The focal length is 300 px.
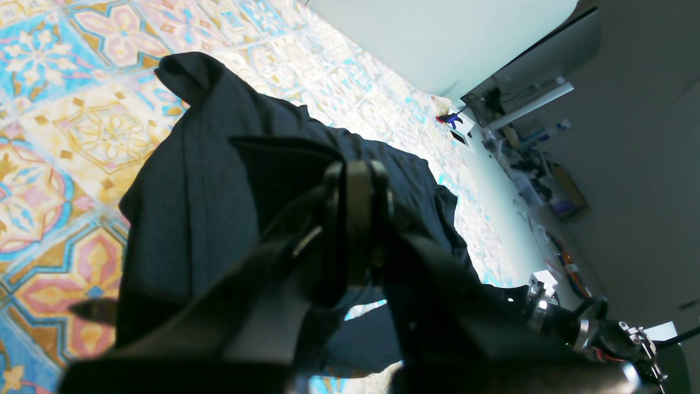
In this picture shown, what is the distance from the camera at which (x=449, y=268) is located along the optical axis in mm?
72

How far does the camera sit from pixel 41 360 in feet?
0.545

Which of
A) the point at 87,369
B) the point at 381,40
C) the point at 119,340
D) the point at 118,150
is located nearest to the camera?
the point at 87,369

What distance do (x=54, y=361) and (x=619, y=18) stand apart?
8.175 feet

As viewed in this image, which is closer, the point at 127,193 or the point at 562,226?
the point at 127,193

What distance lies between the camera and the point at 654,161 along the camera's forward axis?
160.1 cm

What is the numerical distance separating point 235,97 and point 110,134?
5.14 inches

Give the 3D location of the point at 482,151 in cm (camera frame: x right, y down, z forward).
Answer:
(52.8, -20.2, 123.6)

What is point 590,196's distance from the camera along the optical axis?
5.780 feet

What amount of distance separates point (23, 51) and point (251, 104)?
0.623ft

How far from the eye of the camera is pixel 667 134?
1.570 metres

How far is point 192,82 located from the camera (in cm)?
32.4

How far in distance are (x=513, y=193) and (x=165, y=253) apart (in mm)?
1335

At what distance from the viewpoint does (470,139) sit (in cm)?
118.6

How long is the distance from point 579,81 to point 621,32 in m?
0.305

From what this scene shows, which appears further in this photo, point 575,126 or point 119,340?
point 575,126

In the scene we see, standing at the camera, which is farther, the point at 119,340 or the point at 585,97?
the point at 585,97

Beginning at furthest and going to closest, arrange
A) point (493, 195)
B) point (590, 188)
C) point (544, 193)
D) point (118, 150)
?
point (590, 188) > point (544, 193) > point (493, 195) > point (118, 150)

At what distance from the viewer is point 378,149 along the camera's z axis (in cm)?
54.1

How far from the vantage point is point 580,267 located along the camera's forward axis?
5.053ft

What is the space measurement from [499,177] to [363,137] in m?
0.886

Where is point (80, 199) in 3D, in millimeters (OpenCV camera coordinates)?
(-201, 0, 215)

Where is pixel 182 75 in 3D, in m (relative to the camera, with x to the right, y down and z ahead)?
(-0.187, -0.134, 0.321)
